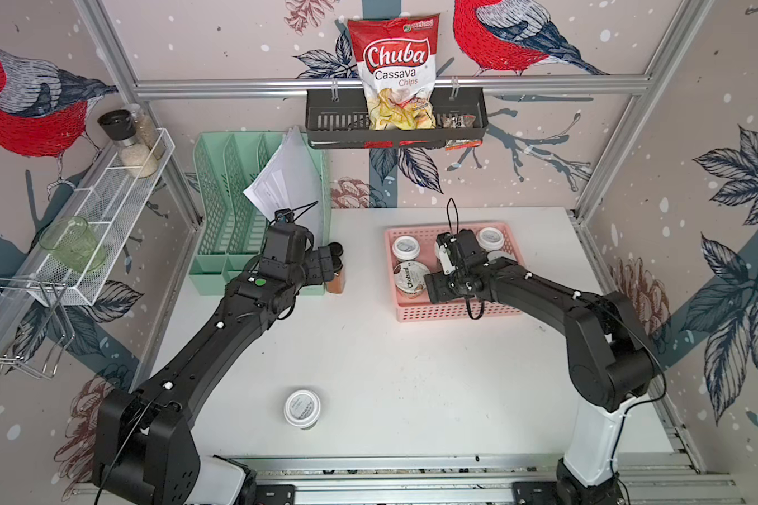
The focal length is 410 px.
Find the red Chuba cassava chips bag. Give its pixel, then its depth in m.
(398, 99), 0.870 m
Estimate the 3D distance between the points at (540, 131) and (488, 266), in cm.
56.3
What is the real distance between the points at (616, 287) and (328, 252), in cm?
83.4
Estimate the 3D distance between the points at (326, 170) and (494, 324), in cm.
62.1
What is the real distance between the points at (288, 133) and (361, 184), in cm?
28.4
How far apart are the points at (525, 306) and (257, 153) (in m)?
0.726
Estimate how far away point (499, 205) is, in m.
1.267
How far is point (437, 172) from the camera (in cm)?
119.9
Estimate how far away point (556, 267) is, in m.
1.102
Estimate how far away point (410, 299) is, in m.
1.031
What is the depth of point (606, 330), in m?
0.560
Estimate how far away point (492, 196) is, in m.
1.237
